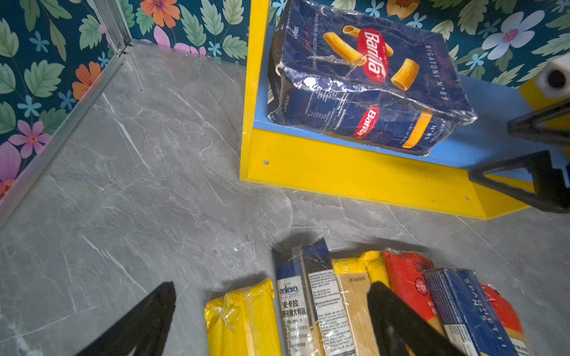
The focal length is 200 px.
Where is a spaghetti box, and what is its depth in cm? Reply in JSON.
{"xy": [473, 328], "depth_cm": 23.2}
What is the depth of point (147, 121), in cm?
37.2
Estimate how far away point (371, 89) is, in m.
0.180
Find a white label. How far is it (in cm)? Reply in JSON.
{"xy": [327, 299], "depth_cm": 25.2}
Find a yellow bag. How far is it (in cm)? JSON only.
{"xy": [240, 314], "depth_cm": 24.1}
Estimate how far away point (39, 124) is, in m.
0.354
